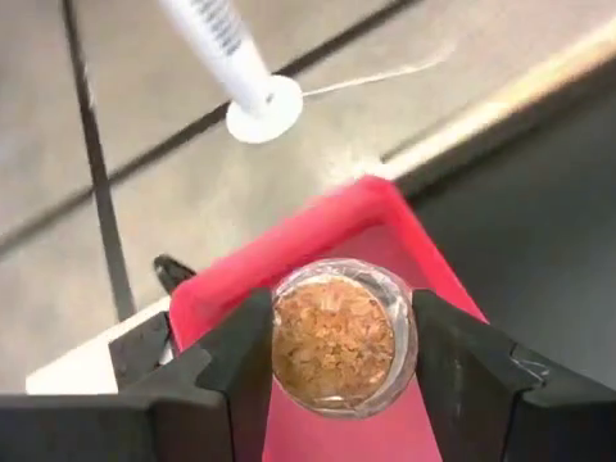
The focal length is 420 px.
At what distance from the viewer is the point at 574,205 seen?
0.306m

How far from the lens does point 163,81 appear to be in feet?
5.943

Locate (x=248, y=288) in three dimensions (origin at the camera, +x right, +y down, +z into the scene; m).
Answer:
(-0.050, 0.048, 0.351)

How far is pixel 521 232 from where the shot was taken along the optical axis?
12.23 inches

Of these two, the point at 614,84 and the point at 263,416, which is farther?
the point at 614,84

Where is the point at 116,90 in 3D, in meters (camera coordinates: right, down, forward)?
(-0.880, -0.645, 1.900)

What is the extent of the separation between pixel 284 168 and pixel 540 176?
1155mm

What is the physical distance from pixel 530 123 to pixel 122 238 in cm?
151.4

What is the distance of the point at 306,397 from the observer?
0.317ft

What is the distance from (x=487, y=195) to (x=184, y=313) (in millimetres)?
251

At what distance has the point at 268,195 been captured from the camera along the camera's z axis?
1.417 metres

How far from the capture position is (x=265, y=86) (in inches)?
56.11

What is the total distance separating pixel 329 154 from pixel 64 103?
142.9cm

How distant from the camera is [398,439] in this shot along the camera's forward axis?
28.4 centimetres

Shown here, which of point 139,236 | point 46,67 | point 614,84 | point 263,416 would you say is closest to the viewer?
point 263,416

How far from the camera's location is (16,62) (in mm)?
2278

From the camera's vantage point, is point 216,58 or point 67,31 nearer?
point 216,58

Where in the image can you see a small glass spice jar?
(342, 336)
